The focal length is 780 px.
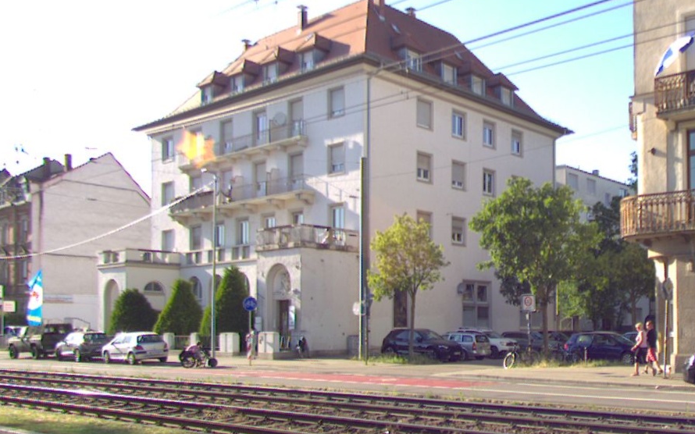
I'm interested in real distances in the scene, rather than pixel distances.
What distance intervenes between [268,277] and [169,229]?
17.9 metres

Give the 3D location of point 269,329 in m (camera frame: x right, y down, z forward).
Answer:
(-4.15, 5.93, 43.29)

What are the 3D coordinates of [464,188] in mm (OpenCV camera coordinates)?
(7549, -1803, 50419)

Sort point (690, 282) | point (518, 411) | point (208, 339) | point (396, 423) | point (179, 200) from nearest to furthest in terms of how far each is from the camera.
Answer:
point (396, 423)
point (518, 411)
point (690, 282)
point (208, 339)
point (179, 200)

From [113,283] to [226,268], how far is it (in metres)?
8.32

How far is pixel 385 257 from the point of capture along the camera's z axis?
37565 mm

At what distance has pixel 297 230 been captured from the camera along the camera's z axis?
137 ft

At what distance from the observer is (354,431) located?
11.4 meters

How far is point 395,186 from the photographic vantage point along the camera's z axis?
152 ft

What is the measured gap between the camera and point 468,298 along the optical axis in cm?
5026

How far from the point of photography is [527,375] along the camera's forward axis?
24.7 metres

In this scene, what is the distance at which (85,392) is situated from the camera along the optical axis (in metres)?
20.8

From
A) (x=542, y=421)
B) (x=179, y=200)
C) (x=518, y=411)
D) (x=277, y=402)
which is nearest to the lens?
(x=542, y=421)

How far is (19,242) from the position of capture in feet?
258

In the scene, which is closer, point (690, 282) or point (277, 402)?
point (277, 402)

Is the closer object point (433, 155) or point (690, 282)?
point (690, 282)

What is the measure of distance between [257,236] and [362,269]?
575 inches

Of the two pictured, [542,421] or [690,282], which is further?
[690,282]

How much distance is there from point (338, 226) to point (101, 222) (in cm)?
4204

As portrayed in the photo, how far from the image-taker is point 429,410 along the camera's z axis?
1426 centimetres

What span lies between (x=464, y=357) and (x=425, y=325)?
721cm

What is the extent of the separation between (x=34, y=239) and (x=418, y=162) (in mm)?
43782

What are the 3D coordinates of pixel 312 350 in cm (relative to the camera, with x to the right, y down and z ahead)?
(-176, 680, 4145)
